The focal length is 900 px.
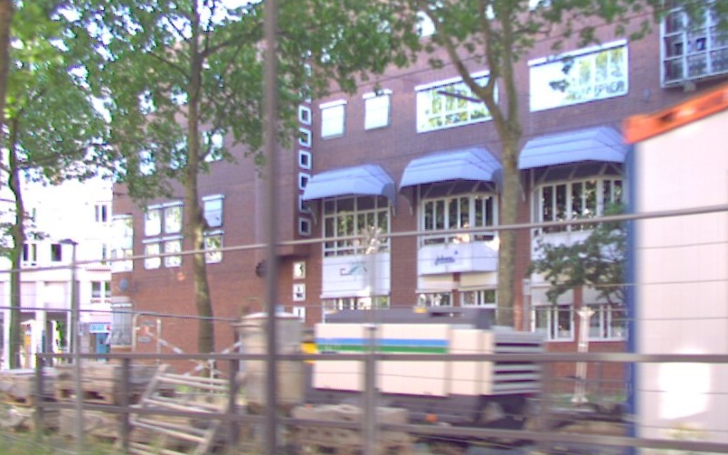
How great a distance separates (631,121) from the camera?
23.7ft

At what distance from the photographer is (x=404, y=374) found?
31.6ft

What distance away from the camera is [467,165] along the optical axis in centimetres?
3486

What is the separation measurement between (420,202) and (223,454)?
29.6 metres

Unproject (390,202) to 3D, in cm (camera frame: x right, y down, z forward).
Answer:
(117, -100, 3904)

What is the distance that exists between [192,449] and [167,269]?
137 feet

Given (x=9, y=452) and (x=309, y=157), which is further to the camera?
(x=309, y=157)

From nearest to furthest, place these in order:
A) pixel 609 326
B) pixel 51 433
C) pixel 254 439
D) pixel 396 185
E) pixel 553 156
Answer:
pixel 254 439, pixel 51 433, pixel 553 156, pixel 609 326, pixel 396 185

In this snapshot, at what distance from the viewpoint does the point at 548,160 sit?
32.1 m

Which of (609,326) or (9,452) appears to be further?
(609,326)

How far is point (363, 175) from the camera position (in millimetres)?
38729

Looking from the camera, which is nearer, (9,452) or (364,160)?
(9,452)

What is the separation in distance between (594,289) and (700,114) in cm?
2681

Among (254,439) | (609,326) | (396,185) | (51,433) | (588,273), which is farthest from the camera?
(396,185)

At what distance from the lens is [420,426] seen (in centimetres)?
621

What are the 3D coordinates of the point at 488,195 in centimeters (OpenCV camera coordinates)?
(532, -127, 3830)

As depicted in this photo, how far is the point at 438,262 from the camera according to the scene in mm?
36230

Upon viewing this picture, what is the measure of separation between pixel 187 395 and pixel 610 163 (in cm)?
2644

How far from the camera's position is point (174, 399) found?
8.62 metres

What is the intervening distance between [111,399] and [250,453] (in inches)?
116

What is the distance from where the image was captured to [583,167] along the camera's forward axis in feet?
108

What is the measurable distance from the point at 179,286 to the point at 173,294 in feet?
2.21

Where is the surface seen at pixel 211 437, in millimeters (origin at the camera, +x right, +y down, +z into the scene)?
(-1462, 1960, 8627)
